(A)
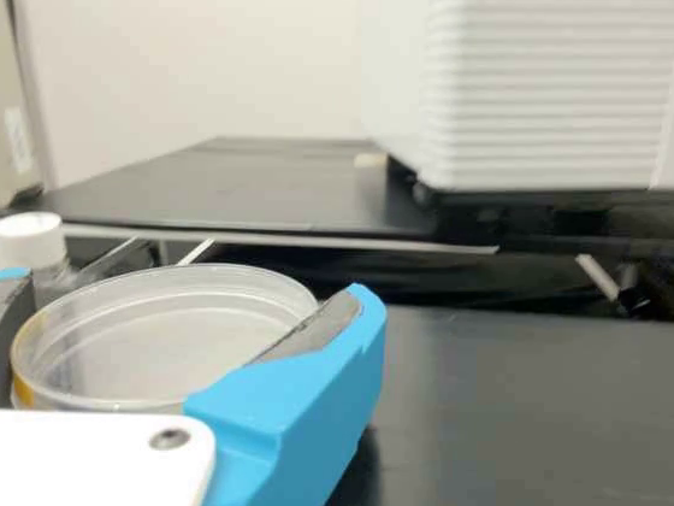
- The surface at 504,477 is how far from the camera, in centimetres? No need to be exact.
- 14 cm.
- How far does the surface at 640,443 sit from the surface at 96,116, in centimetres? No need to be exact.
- 110 cm.
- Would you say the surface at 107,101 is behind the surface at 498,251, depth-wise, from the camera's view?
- Yes.
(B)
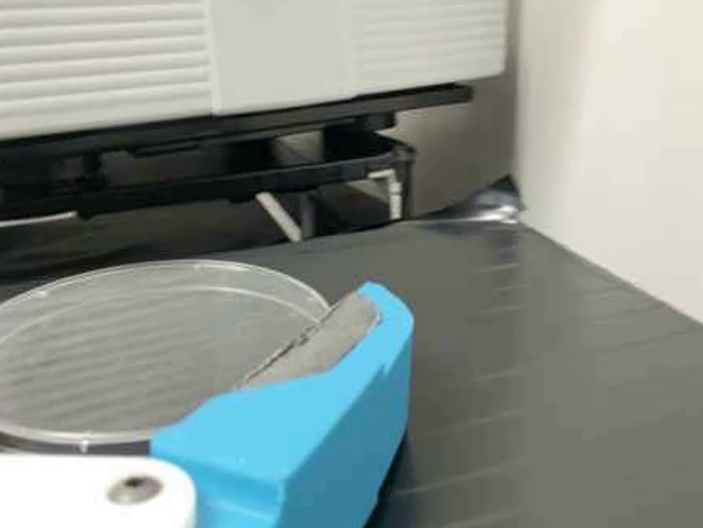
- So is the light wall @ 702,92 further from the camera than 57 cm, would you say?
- No.
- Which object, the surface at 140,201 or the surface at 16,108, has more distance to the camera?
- The surface at 140,201.
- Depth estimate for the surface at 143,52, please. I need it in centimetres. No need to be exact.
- 33 cm.
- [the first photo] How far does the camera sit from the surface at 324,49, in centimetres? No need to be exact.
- 96 cm.
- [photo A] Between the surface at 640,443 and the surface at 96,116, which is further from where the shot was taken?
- The surface at 96,116.
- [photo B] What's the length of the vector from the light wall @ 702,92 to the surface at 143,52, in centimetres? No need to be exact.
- 24 cm.
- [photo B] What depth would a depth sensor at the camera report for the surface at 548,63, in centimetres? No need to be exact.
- 35 cm.
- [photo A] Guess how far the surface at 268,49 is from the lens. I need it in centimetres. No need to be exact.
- 97 cm.
